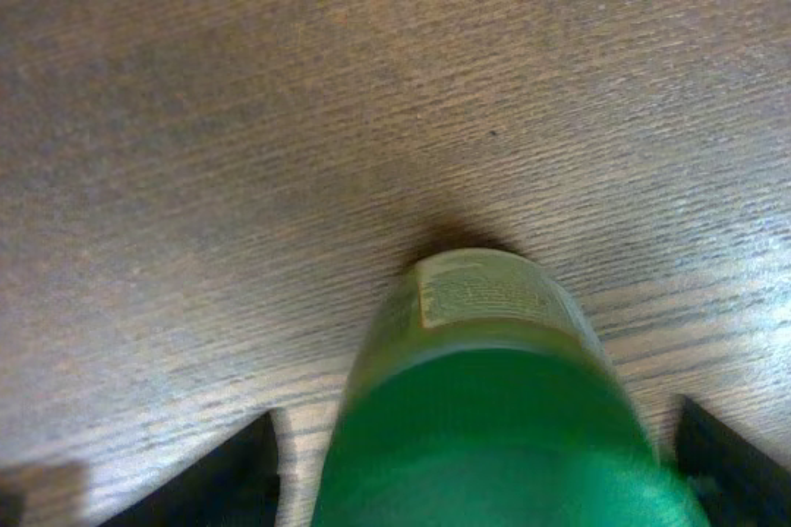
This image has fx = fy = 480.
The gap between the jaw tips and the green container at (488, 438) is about 1.3 inches.
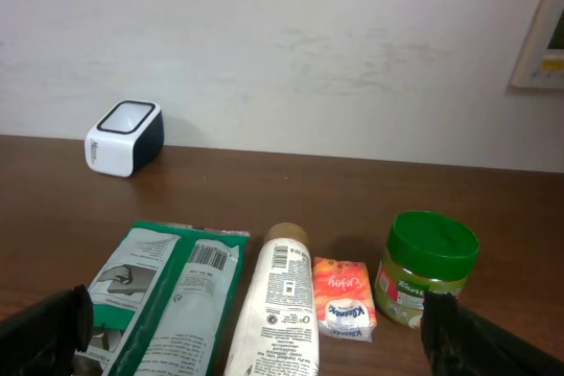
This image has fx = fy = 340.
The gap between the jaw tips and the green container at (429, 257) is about 8.4 inches.
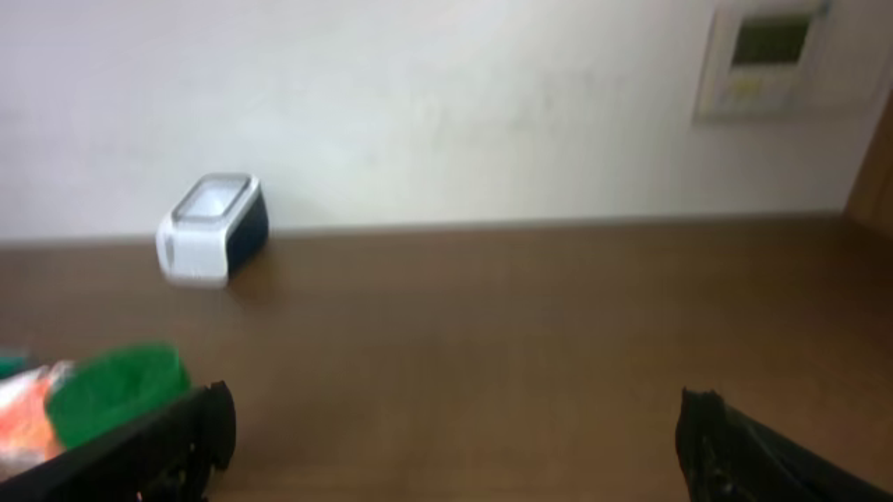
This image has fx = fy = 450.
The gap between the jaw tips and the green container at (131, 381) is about 9.4 inches.
